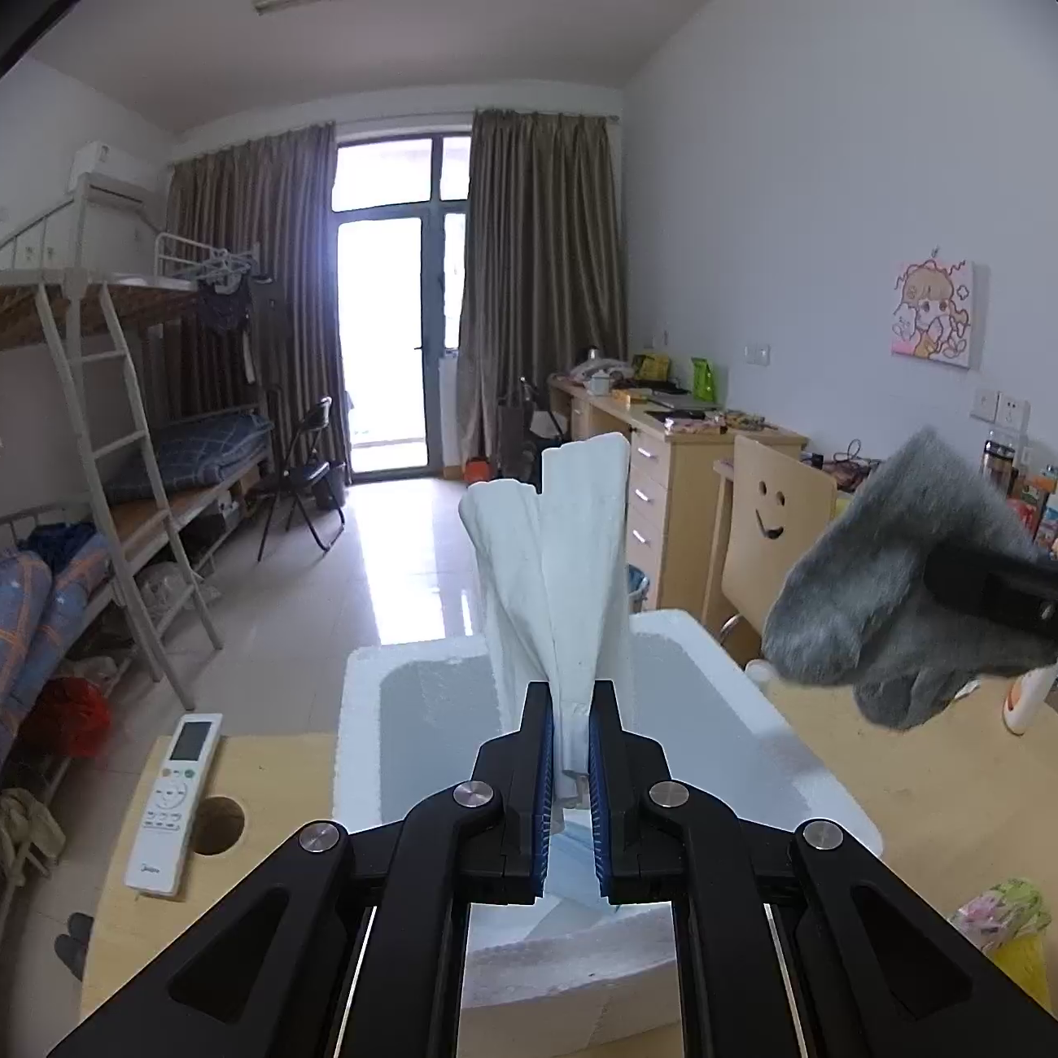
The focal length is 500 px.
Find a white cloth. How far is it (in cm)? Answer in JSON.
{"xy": [553, 567], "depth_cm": 13.6}
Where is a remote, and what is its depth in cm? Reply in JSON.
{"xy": [195, 729], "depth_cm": 33.2}
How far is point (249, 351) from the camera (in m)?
2.335
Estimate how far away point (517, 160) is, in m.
2.550
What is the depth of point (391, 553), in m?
2.400
